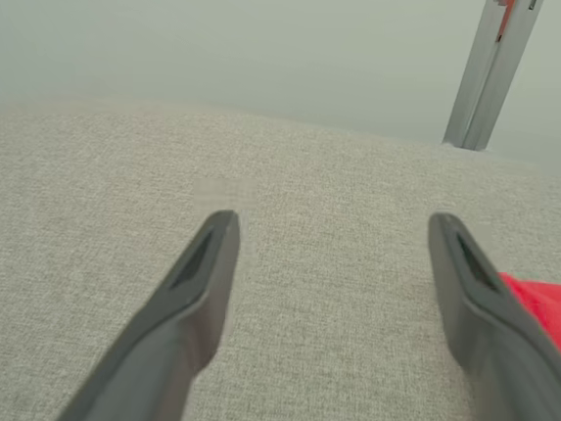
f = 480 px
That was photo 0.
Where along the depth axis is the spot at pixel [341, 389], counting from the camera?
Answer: It's roughly 9 in from the lens.
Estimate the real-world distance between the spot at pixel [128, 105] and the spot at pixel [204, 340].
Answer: roughly 17 in
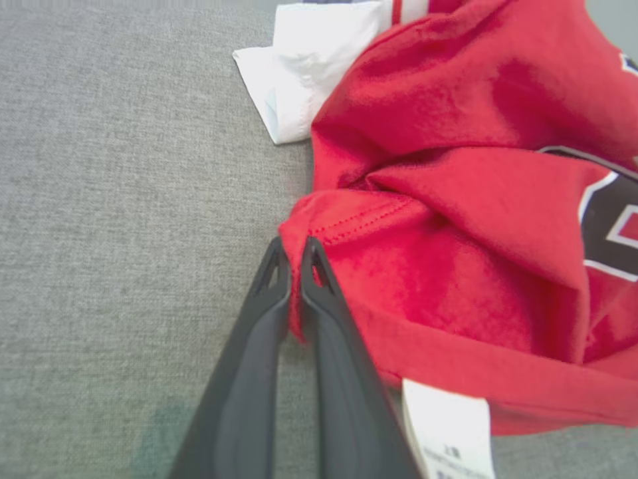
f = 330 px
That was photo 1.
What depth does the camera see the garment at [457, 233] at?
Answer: 5 in.
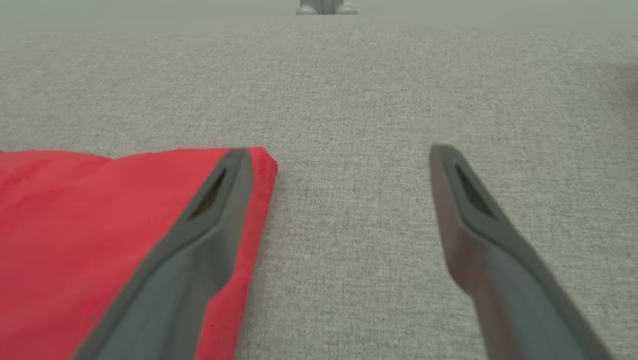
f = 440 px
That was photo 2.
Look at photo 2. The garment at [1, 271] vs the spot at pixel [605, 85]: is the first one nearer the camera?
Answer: yes
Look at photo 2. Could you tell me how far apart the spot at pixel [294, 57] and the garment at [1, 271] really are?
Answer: About 10 in, straight-line.
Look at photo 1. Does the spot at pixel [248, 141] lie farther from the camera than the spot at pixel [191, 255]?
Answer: yes
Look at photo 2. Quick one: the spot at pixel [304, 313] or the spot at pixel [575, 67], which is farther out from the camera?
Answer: The spot at pixel [575, 67], it's more distant.
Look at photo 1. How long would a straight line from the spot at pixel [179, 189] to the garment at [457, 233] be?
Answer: Around 4 in.
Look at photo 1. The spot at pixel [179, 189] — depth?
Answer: I'd say 5 in.
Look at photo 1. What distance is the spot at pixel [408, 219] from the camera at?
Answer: Depth: 5 in.
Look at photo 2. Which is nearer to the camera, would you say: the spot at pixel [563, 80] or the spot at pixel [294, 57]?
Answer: The spot at pixel [563, 80] is in front.
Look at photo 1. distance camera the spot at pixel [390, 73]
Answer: Roughly 5 in from the viewpoint.
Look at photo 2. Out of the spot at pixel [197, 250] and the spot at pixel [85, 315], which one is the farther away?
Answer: The spot at pixel [85, 315].
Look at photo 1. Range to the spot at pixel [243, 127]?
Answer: I'd estimate 6 in.
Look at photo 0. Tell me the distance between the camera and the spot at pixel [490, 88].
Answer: It's about 28 in away.
